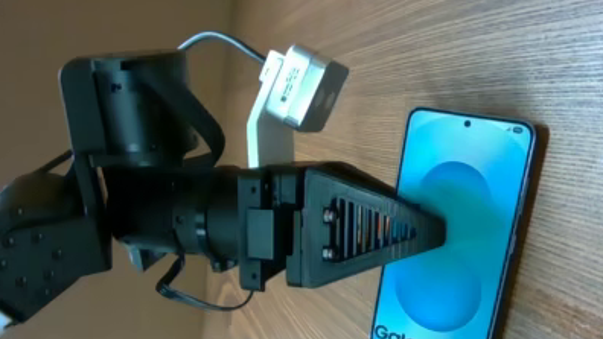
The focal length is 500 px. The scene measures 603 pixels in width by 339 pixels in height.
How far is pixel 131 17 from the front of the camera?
33.22 inches

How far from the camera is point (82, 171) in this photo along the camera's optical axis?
29.0 cm

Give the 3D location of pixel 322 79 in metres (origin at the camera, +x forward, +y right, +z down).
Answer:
(0.261, 0.012, -0.046)

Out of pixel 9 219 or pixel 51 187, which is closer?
pixel 9 219

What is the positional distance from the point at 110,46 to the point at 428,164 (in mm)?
708

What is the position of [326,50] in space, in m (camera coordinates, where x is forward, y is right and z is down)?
(0.492, 0.026, -0.115)

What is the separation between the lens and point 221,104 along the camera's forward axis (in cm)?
90.3

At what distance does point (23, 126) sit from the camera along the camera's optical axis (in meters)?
0.811

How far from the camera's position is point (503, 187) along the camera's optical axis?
0.238m

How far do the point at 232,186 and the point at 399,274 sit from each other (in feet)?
0.355

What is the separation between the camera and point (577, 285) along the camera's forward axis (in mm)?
204

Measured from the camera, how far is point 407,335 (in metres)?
0.273

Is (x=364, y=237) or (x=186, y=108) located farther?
(x=186, y=108)

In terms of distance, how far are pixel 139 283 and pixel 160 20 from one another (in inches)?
17.85

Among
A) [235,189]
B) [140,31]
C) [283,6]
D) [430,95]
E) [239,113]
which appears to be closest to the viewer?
[235,189]

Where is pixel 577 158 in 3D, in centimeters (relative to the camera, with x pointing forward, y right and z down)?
(21.2, 12.5, -0.5)

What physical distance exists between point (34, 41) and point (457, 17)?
712mm

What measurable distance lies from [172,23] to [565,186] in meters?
0.769

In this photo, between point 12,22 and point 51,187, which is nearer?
point 51,187

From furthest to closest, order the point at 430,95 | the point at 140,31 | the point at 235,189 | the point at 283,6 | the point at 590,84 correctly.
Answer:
the point at 140,31
the point at 283,6
the point at 430,95
the point at 235,189
the point at 590,84

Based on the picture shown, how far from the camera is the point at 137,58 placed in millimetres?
279

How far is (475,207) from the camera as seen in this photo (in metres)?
0.248

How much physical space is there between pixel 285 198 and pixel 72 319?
760mm
